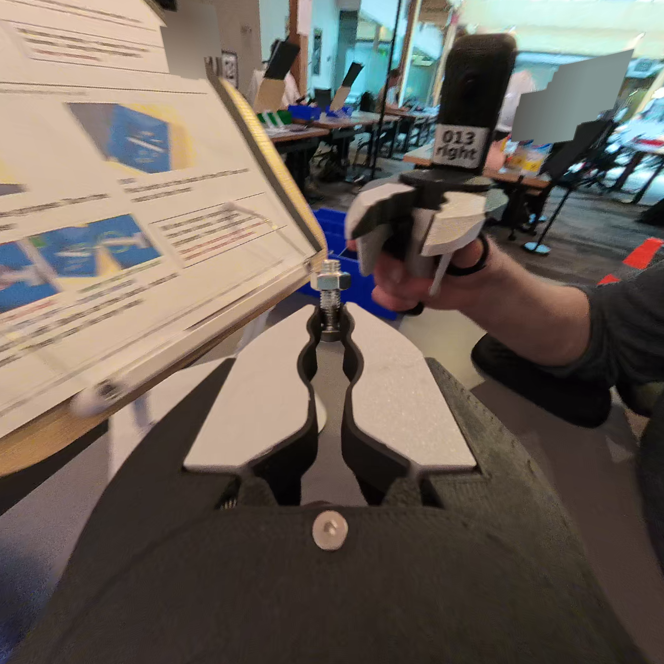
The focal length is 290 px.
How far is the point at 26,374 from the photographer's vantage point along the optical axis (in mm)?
150

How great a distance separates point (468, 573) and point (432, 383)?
0.046 m

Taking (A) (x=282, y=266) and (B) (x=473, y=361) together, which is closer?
(A) (x=282, y=266)

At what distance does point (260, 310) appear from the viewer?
261mm

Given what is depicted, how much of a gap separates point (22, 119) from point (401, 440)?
0.283 m

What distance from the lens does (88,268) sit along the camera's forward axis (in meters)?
0.181

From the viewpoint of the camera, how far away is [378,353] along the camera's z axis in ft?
0.312

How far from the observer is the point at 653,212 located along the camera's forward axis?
362.7 cm

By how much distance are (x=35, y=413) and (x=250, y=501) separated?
0.165m

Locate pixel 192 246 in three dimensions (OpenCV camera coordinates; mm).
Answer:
(-113, -69, 230)

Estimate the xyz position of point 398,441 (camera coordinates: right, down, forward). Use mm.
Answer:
(16, 26, 68)

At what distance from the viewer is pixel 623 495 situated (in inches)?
12.56

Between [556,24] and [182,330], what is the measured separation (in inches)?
309.01

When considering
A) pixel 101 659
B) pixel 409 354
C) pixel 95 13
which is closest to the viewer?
pixel 101 659

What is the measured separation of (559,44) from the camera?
190.37 inches

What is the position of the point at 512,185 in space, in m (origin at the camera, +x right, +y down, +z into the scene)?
(0.951, -0.775, 1.509)

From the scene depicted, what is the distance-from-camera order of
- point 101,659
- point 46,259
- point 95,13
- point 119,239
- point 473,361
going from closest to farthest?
1. point 101,659
2. point 46,259
3. point 119,239
4. point 95,13
5. point 473,361

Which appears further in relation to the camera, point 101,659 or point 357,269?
point 357,269

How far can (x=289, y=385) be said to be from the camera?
0.083 m

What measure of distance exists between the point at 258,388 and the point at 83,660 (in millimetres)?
53

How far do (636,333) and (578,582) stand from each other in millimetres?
456

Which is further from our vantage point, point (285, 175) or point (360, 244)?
point (285, 175)

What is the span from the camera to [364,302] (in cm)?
52.0
